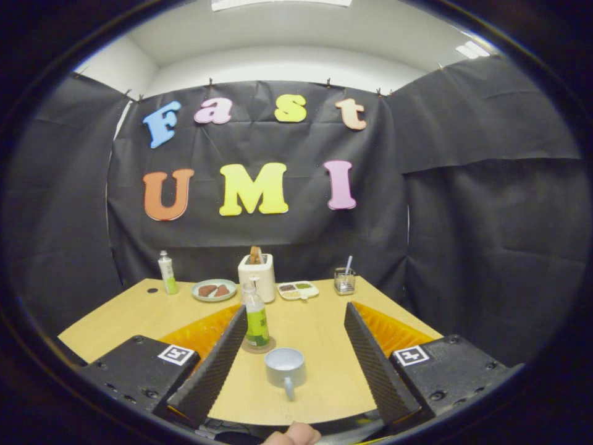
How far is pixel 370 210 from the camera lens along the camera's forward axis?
1.060m

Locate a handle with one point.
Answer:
(289, 387)

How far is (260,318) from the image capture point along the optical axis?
40.6 centimetres

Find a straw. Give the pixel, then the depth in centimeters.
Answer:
(349, 263), 82.0 centimeters

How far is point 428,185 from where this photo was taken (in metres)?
0.876

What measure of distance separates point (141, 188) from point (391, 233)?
1483 millimetres

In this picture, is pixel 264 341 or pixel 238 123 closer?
pixel 264 341

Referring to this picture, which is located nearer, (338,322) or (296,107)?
(338,322)

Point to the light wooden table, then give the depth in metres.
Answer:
[320,334], 0.482 metres

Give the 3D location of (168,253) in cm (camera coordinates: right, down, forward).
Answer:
(-68.1, 18.7, 89.3)

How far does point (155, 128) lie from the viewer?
87.7 cm

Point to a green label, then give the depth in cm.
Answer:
(256, 320), 40.2 cm

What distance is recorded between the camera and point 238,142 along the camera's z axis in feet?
3.227

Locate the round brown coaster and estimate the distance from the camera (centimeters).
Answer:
(259, 350), 39.7 centimeters

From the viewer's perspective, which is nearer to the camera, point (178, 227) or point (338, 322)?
point (338, 322)

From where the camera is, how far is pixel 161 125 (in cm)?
88.7

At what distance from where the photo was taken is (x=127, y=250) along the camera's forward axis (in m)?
0.832

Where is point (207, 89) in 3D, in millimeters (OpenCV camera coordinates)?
(-596, -1029, 933)

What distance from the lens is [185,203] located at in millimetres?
926

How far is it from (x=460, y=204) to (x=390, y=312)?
2.121 ft

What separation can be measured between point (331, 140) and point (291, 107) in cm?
35.6

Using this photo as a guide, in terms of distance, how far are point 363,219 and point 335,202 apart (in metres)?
0.197
